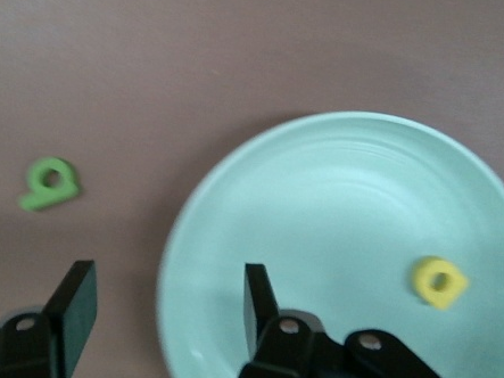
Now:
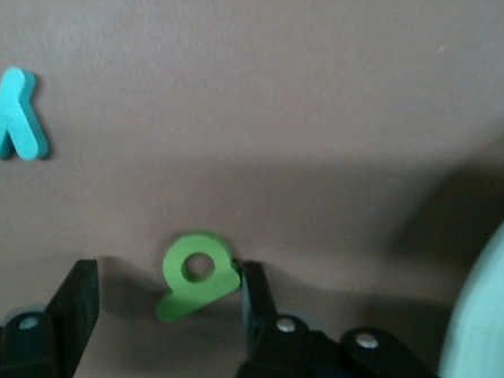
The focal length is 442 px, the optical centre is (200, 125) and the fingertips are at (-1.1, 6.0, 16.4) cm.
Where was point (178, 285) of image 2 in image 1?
[36, 188]
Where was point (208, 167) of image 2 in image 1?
[67, 118]
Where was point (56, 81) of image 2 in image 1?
out of view
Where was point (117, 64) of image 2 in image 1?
[21, 44]
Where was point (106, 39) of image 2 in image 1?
[17, 27]
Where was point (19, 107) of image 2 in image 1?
out of view
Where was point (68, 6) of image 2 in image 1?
out of view
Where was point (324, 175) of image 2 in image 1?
[137, 132]
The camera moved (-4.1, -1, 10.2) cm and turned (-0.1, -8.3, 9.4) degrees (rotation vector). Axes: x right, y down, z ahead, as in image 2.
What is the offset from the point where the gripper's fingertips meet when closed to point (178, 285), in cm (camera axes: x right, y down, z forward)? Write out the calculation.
Match in image 1: (36, 188)
Lens distortion: small
Corrected for the turn = (36, 188) rotated by (0.1, 8.3, -9.4) degrees = (117, 205)
Parallax in y = 205 - 285 = -80 px
Pixels from centre = 205 - 125 = 80 px
Depth = (focal length * move down - pixels from centre * move ahead) / parallax = (442 * (-1) - 80 * 10.2) / (-80) = (-442 - 816) / (-80) = -1258 / (-80) = 15.7 cm
Right of the camera = (x - centre x) * depth / focal length = (178 - 200) * 15.7 / 442 = -0.8 cm
Down from the camera = (y - centre y) * depth / focal length = (285 - 125) * 15.7 / 442 = 5.7 cm
From the fingertips = (right, down, depth) - fingertips = (-0.8, 5.7, 15.7) - (-1.1, 6.0, 16.4) = (0.3, -0.3, -0.7) cm
Between the fingers? yes
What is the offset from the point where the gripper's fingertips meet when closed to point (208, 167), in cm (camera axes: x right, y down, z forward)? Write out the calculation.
Match in image 1: (67, 118)
Lens distortion: small
Corrected for the turn = (67, 118) rotated by (0.1, 8.3, -9.4) degrees = (135, 133)
Parallax in x = 135 - 208 = -73 px
Pixels from centre = 135 - 200 = -65 px
Depth = (focal length * move right - pixels from centre * move ahead) / parallax = (442 * (-4.1) - (-65) * 10.2) / (-73) = (-1812.2 - (-663)) / (-73) = -1149.2 / (-73) = 15.7 cm
Right of the camera = (x - centre x) * depth / focal length = (208 - 200) * 15.7 / 442 = 0.3 cm
Down from the camera = (y - centre y) * depth / focal length = (167 - 125) * 15.7 / 442 = 1.5 cm
From the fingertips = (right, down, depth) - fingertips = (0.3, 1.5, 15.7) - (-1.1, 6.0, 16.4) = (1.4, -4.5, -0.7) cm
Between the fingers? no
